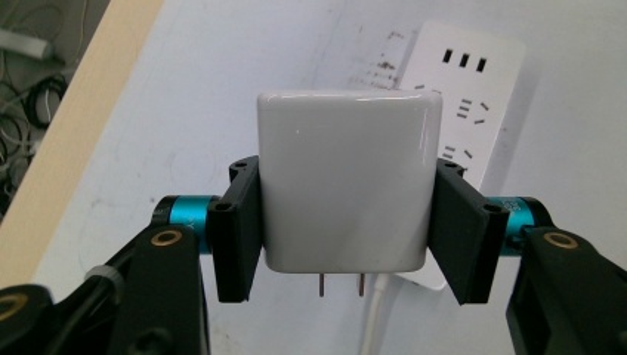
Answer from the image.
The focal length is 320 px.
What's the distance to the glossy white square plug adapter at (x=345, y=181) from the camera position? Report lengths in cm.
8.8
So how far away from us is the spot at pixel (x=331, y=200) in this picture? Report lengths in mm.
89
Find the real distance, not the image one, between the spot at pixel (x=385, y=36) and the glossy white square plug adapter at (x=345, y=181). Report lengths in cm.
27.1
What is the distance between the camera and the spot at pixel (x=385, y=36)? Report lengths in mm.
312
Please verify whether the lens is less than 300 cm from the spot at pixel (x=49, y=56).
yes
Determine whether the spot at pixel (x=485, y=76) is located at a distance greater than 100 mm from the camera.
yes
